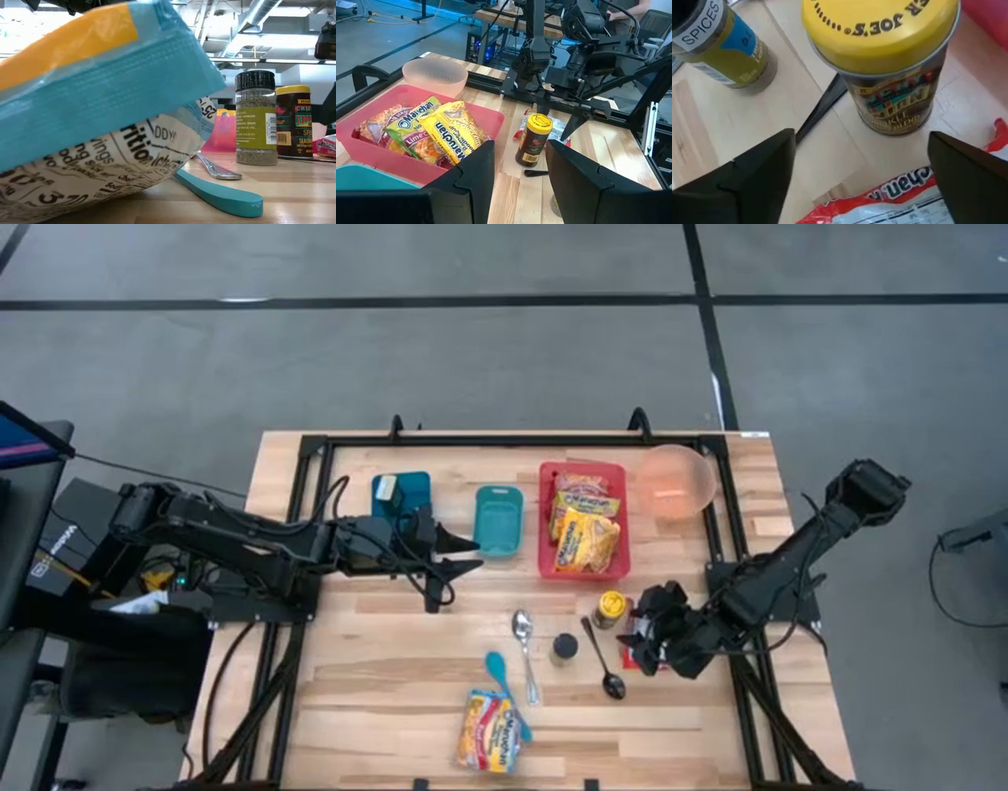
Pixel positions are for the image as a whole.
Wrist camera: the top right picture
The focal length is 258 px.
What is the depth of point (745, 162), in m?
0.07
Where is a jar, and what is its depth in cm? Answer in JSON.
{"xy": [890, 48], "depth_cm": 6.7}
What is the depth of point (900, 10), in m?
0.07
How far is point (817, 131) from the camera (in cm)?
17.9
